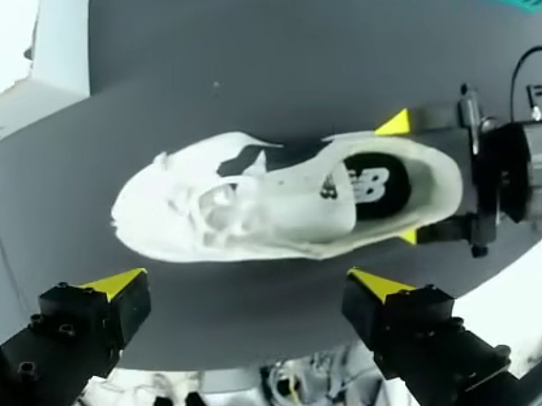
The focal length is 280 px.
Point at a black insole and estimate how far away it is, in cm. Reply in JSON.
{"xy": [381, 180], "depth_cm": 22.0}
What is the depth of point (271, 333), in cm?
27.6
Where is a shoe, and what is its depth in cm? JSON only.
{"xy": [236, 197], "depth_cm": 18.9}
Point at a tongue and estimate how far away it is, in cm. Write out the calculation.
Location: (310, 210)
Edge pixels: (267, 217), (353, 198)
Span in pixels = sqrt((353 - 267)^2 + (217 - 198)^2) = 88 px
Actual span: about 5.9 cm
Depth = focal length * actual span / span in pixels = 280 * 5.9 / 88 = 18.8 cm
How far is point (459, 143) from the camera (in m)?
0.252
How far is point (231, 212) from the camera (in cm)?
18.8
